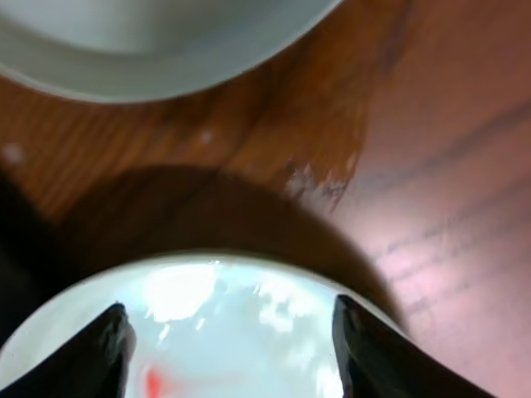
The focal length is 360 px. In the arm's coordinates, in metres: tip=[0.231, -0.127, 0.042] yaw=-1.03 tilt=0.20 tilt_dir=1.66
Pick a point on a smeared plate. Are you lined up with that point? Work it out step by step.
Smeared plate: pixel (225, 315)
Where the gripper would land: (246, 238)
Gap right in the image ~ -0.007 m
Gap up in the image ~ -0.029 m
Image right, in the arm's axes = (cos(yaw), sin(yaw)) = (cos(-1.03), sin(-1.03)) = (0.515, -0.857)
Image up, in the arm's axes = (-sin(yaw), cos(yaw)) = (0.857, 0.515)
Move = gap right * image right + gap up * image up = -0.007 * (0.515, -0.857) + (-0.029) * (0.857, 0.515) = (-0.028, -0.009) m
New position = tip + move = (0.231, -0.127) + (-0.028, -0.009) = (0.203, -0.136) m
Length of the move = sqrt((-0.028)**2 + (-0.009)**2) = 0.029 m
Lined up (within 0.02 m)? 0.029 >= 0.02, so no
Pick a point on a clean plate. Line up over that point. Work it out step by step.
Clean plate: pixel (125, 32)
Where the gripper would land: (246, 238)
Gap right in the image ~ -0.043 m
Gap up in the image ~ 0.077 m
Image right, in the arm's axes = (cos(yaw), sin(yaw)) = (cos(-1.03), sin(-1.03)) = (0.515, -0.857)
Image up, in the arm's axes = (-sin(yaw), cos(yaw)) = (0.857, 0.515)
Move = gap right * image right + gap up * image up = -0.043 * (0.515, -0.857) + 0.077 * (0.857, 0.515) = (0.044, 0.077) m
New position = tip + move = (0.231, -0.127) + (0.044, 0.077) = (0.275, -0.050) m
Length of the move = sqrt(0.044**2 + 0.077**2) = 0.089 m
Lined up to begin with (within 0.02 m)? 0.089 >= 0.02, so no
